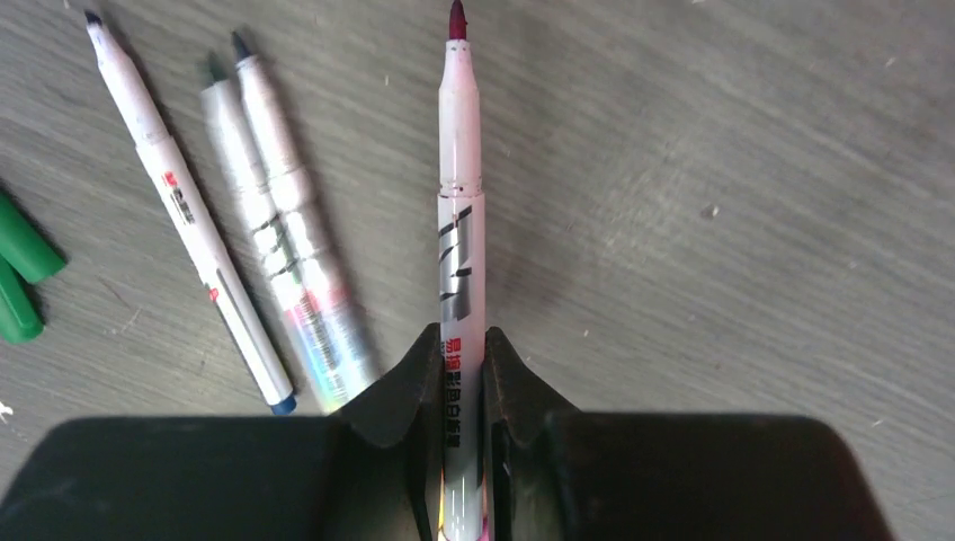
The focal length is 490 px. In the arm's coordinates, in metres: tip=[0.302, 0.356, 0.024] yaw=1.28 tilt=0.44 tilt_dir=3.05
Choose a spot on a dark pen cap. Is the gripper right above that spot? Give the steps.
Dark pen cap: at (28, 253)
Going straight down, the gripper lands at: (465, 317)
Gap right in the picture ≈ -0.138 m
Gap up in the picture ≈ 0.021 m
Picture right, in the arm's axes = (cos(yaw), sin(yaw)) = (cos(1.28), sin(1.28)) = (0.287, 0.958)
Picture up, in the arm's axes = (-sin(yaw), cos(yaw)) = (-0.958, 0.287)
Move = gap right × picture right + gap up × picture up = -0.138 × (0.287, 0.958) + 0.021 × (-0.958, 0.287) = (-0.060, -0.126) m
Goal = tip + move = (0.302, 0.356) + (-0.060, -0.126) = (0.242, 0.230) m
Length of the move = √((-0.060)² + (-0.126)²) = 0.140 m
Lined up (within 0.02 m)? 0.140 ≥ 0.02, so no
